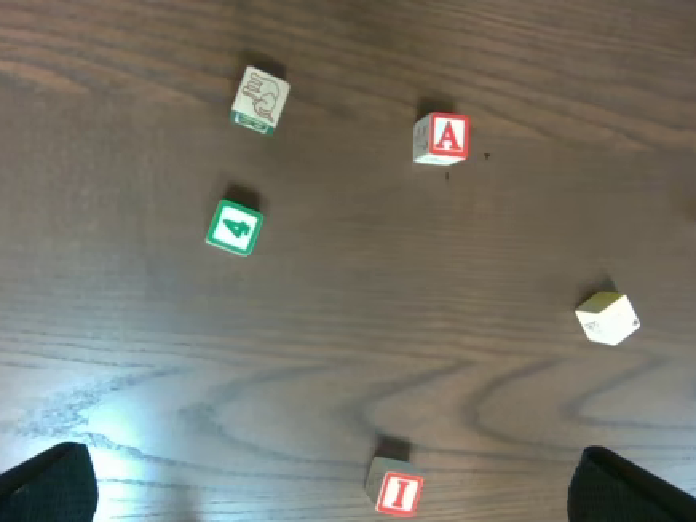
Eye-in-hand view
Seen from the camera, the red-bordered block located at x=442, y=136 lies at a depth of 0.363m.
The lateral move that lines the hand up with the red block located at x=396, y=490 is 0.049m right.
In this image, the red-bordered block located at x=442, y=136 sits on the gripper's right.
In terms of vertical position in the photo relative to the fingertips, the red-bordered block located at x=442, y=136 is further up.
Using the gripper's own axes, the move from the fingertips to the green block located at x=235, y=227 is 0.059m left, 0.040m down and 0.246m forward.
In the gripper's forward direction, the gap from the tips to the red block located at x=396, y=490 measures 0.199m.
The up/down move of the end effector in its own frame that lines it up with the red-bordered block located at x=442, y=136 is 0.008m up.
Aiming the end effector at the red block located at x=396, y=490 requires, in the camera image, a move down.
